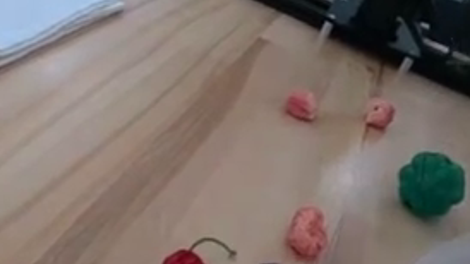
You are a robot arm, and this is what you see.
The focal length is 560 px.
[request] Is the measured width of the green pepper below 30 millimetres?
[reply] no
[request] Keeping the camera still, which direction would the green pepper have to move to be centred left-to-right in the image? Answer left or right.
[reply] left
